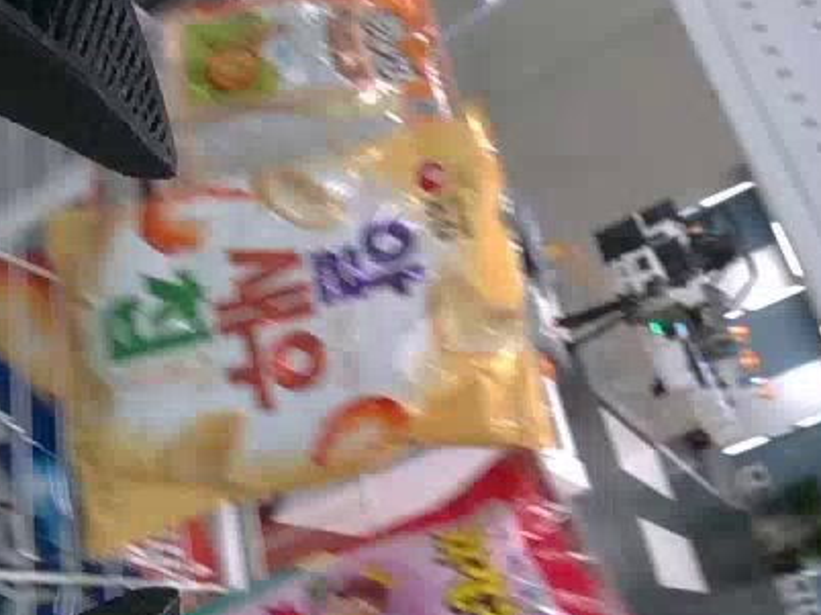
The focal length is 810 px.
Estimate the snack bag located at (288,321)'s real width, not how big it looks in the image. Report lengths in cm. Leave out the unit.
22
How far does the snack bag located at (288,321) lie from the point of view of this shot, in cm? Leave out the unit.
39
